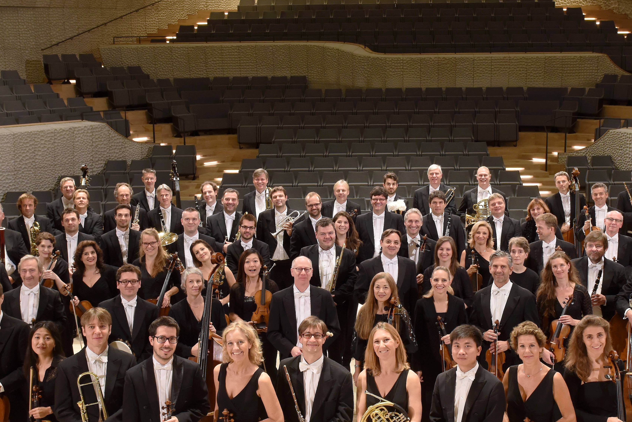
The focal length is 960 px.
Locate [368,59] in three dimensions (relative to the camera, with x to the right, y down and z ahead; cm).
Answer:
(97, -279, 1766)

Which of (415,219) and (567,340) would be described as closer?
(567,340)

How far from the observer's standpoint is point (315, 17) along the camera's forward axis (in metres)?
19.3

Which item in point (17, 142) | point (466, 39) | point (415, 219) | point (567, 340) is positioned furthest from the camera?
point (466, 39)

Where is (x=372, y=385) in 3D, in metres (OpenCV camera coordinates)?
(0.27, 0.82, 4.50)

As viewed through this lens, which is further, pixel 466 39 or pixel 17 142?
pixel 466 39

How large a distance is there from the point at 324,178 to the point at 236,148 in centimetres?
342

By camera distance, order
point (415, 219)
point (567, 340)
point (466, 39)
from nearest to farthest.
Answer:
point (567, 340) → point (415, 219) → point (466, 39)

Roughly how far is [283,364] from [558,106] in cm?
1142

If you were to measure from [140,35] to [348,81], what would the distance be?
16.4 ft

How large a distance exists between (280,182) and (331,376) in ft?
26.9

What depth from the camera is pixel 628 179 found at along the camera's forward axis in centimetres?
1255

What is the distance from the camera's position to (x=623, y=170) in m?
13.3

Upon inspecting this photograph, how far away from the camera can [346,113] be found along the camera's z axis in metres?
15.2

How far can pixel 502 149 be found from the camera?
15.2m

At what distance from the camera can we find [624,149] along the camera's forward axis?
543 inches

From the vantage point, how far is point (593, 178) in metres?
12.8

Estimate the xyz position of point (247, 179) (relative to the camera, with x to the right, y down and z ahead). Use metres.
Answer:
(-0.90, -0.41, 12.68)

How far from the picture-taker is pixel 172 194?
28.2 ft

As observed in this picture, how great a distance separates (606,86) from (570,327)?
37.7ft

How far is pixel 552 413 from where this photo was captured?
14.3ft

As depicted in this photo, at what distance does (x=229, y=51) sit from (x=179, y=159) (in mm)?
4728

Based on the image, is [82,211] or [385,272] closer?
[385,272]
